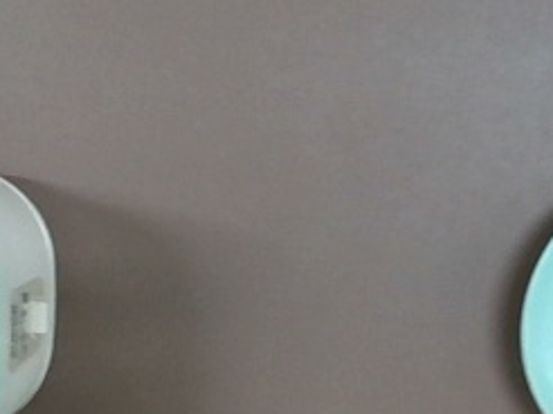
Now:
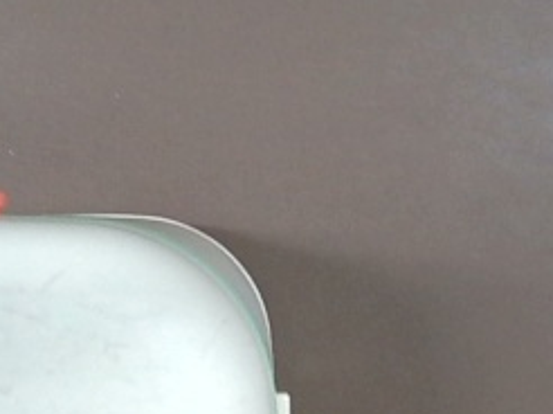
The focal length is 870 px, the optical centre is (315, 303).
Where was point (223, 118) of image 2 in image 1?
[38, 94]
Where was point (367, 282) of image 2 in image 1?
[143, 230]
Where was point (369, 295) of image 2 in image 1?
[144, 241]
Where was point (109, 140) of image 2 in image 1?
out of view
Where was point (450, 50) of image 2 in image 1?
[216, 56]
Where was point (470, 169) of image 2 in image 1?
[227, 150]
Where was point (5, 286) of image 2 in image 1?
out of view
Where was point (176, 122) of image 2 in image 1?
[2, 94]
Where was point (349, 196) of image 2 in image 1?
[132, 163]
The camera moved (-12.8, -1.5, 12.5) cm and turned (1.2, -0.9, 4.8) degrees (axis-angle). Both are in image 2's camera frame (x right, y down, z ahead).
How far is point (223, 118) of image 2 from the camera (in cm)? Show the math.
Match in image 1: (38, 94)
Lens distortion: small
With the camera's turn undone = (38, 94) rotated by (-1.2, 0.9, -4.8) degrees = (39, 137)
Shift in x = 39 - 223 = -184 px
Pixels from centre = 39 - 315 = -276 px
Depth = (focal length * move right - pixels from centre * move ahead) / shift = (870 * (-12.8) - (-276) * 12.5) / (-184) = (-11136 - (-3450)) / (-184) = -7686 / (-184) = 41.8 cm
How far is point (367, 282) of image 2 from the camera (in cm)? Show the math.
Match in image 1: (143, 230)
Lens distortion: small
With the camera's turn undone = (143, 230) rotated by (-1.2, 0.9, -4.8) degrees = (153, 262)
Shift in x = 153 - 367 = -214 px
Pixels from centre = 153 - 315 = -162 px
Depth = (focal length * move right - pixels from centre * move ahead) / shift = (870 * (-12.8) - (-162) * 12.5) / (-214) = (-11136 - (-2025)) / (-214) = -9111 / (-214) = 42.6 cm
